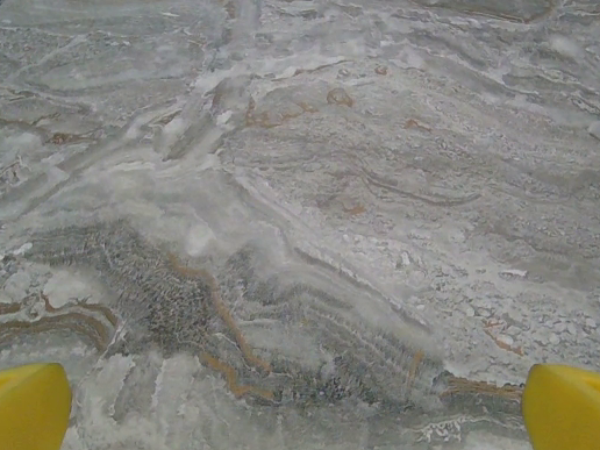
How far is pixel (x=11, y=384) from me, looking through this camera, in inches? Its depth is about 3.1in.
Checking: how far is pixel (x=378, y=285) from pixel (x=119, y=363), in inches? approx 3.8in
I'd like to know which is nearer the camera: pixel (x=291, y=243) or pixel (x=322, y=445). Pixel (x=322, y=445) is closer.
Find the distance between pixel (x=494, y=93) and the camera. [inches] I'd say 9.5in.
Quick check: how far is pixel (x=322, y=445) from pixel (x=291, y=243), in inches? Estimated: 3.0in.
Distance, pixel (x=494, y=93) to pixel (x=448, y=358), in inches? It's about 6.0in.
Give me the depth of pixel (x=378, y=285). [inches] Close to 6.8in.
